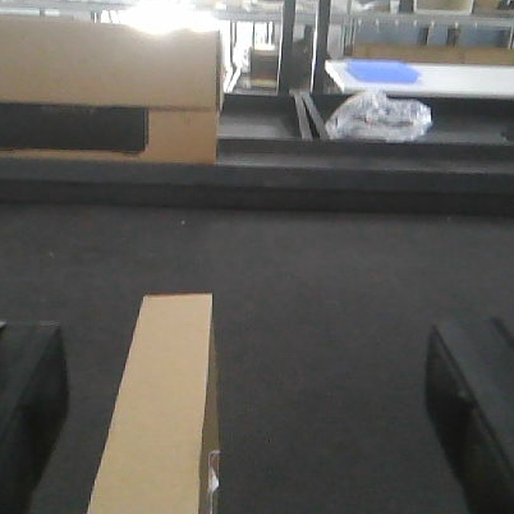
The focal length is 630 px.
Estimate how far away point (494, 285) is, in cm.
83.8
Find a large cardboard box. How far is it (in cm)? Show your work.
Location: (64, 92)
Edges: (60, 156), (62, 18)
Apparent size = √((62 - 60)² + (156 - 18)²) = 138 px
Real size ≈ 21.8 cm
Distance from the camera = focal length · real size / apparent size = 630 · 21.8 / 138 = 99.5 cm
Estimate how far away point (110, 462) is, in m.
0.344
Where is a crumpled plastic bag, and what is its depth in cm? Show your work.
Location: (381, 115)
Edges: (333, 112), (431, 117)
Apparent size = √((431 - 333)² + (117 - 112)²) = 98 px
Real size ≈ 27.2 cm
Distance from the camera = focal length · real size / apparent size = 630 · 27.2 / 98 = 174.9 cm
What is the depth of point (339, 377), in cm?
64.9
